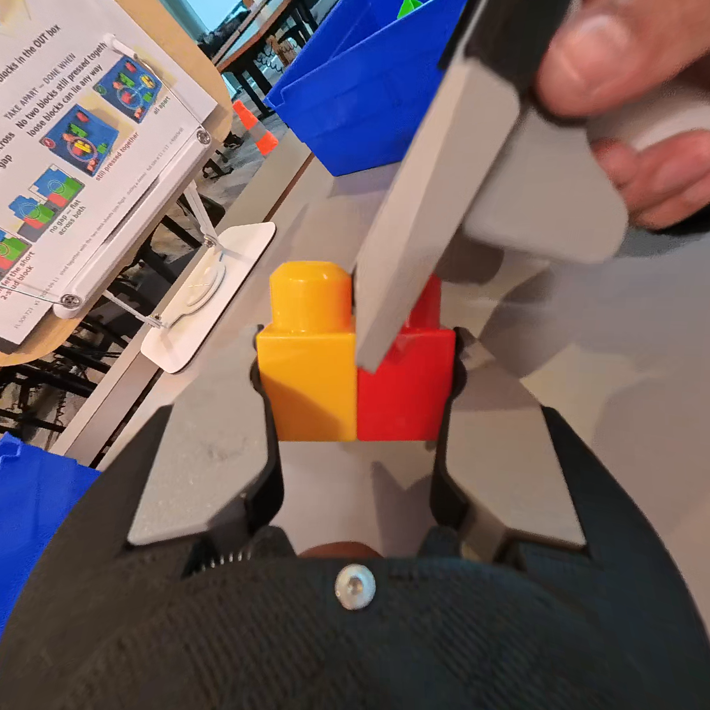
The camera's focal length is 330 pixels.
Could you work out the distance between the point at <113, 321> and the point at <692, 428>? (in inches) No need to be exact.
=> around 75 inches
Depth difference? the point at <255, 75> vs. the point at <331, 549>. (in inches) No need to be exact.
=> around 90 inches
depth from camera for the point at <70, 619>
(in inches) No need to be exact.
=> around 2 inches
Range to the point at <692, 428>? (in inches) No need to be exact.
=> around 5 inches
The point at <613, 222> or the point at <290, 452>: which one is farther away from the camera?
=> the point at <290, 452>
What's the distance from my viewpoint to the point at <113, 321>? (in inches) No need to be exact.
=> around 61 inches
